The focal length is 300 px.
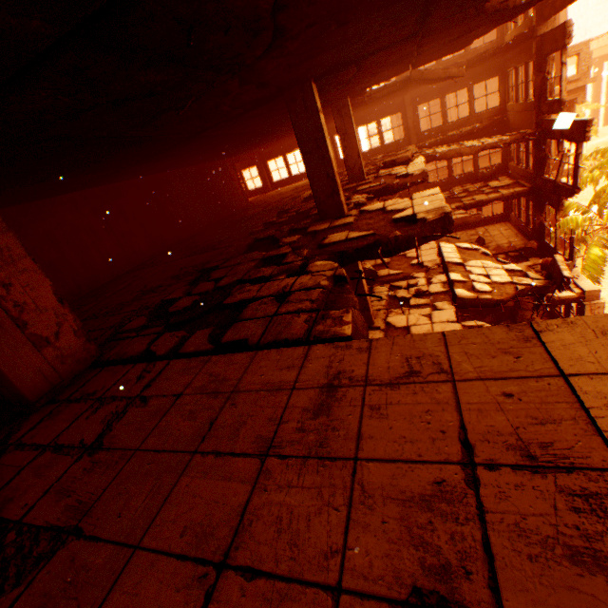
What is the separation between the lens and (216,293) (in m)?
5.06

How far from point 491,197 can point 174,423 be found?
17.1 meters

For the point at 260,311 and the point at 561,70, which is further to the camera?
the point at 561,70

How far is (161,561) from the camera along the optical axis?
150 cm

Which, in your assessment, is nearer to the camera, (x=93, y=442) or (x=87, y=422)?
(x=93, y=442)

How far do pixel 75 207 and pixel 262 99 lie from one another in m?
6.65

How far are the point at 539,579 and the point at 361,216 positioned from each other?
6.19 meters

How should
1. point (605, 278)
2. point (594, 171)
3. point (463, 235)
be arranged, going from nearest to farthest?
point (463, 235), point (594, 171), point (605, 278)

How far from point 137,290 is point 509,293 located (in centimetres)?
962

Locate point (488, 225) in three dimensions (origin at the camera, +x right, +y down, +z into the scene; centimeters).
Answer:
(1185, -503, 1950)

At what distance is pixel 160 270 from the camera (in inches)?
334

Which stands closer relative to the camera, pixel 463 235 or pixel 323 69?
pixel 323 69

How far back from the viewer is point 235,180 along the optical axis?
17.6 metres

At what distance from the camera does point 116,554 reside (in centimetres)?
160

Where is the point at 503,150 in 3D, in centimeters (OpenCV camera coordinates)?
(1151, -887, 1758)

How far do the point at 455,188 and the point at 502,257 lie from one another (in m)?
5.62

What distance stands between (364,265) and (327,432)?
919 cm

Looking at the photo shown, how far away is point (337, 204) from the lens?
6.80 m

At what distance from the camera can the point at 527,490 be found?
1276 millimetres

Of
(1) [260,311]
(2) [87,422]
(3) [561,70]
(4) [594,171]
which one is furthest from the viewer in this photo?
(4) [594,171]

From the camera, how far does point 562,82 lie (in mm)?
10750

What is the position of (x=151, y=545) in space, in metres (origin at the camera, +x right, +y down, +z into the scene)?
(-0.79, 1.26, 1.58)

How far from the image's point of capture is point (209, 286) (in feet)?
17.4
